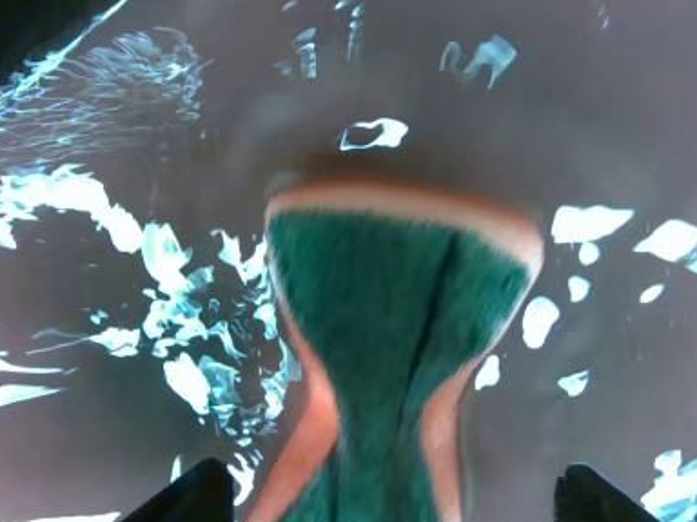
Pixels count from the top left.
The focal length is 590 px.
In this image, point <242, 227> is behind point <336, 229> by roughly three centimetres.
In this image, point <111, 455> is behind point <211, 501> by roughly five centimetres.
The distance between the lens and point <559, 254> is thirteen centimetres.
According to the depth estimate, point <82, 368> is thirteen centimetres from the camera.
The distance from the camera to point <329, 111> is twelve centimetres.
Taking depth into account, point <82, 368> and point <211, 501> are six centimetres apart.
